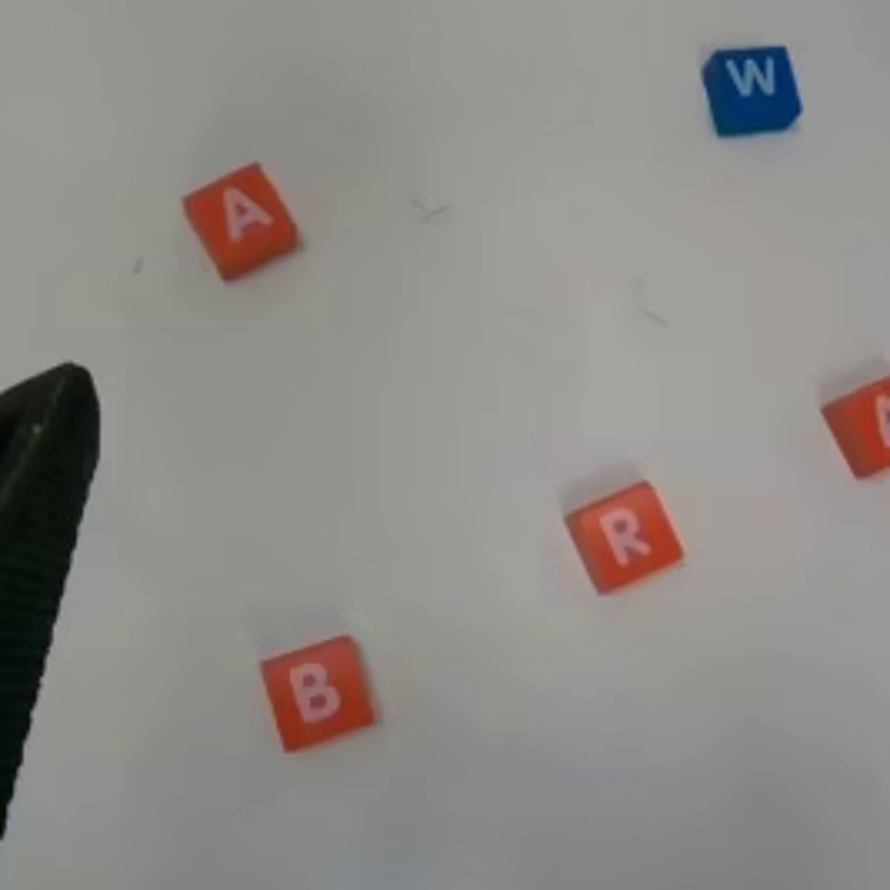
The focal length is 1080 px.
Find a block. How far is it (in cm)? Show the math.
Location: (235, 211)
Opposite edges: (221, 181), (263, 261)
Apparent span = √((263 − 221)² + (261 − 181)²) = 90 px
True span ≈ 3.2 cm
Depth = focal length × true span / apparent span = 1080 × 3.2 / 90 = 38.4 cm
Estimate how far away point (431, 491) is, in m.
0.375
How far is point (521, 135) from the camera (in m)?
0.411
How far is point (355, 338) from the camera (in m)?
0.384
